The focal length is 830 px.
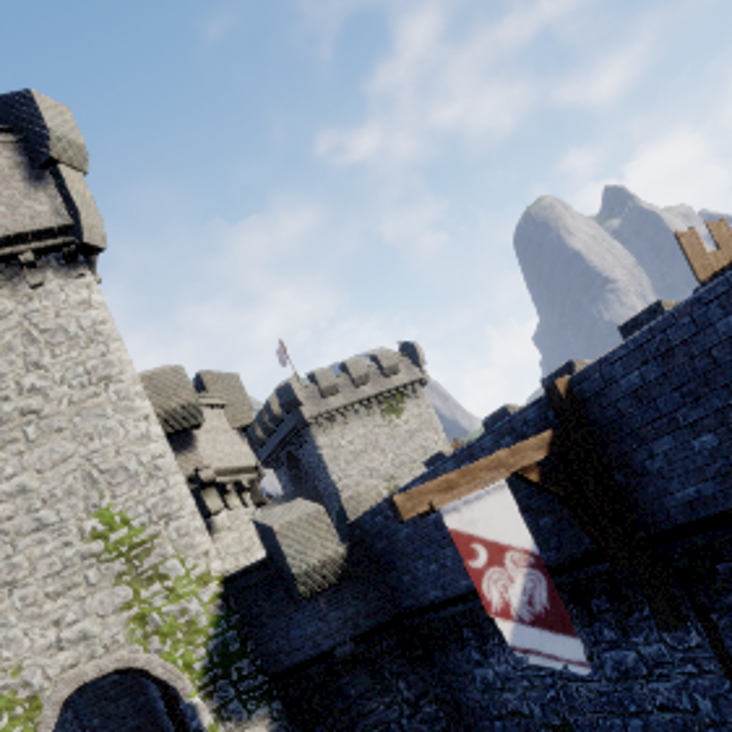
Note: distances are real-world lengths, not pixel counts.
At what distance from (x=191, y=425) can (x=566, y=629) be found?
16598 millimetres

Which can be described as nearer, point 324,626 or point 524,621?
point 524,621

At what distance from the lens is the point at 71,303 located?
21237 mm

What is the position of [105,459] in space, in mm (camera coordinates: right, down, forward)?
(-6005, 2337, 20008)

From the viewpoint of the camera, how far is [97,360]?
822 inches

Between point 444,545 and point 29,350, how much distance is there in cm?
1082

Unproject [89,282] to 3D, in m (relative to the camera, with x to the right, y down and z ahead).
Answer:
(-6.71, -1.87, 21.73)

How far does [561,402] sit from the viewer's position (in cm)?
1216

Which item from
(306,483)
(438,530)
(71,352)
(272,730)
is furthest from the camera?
(306,483)

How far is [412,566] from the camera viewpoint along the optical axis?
1826 cm

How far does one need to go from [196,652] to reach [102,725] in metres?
8.01

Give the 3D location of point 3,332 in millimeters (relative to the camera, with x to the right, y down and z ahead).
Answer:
(-8271, -605, 20399)

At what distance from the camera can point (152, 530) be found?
64.7 feet

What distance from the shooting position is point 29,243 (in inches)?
834

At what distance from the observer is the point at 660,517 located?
11.3 metres

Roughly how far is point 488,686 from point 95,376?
11781mm

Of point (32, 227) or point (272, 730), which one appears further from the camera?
point (32, 227)

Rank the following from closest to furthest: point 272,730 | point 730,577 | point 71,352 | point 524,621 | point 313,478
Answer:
point 524,621
point 730,577
point 272,730
point 71,352
point 313,478

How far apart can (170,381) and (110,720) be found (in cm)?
1030

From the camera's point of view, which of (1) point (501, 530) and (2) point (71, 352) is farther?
(2) point (71, 352)

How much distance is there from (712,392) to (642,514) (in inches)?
96.4

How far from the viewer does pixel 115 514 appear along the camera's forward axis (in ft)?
64.3

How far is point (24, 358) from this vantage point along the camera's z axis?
800 inches
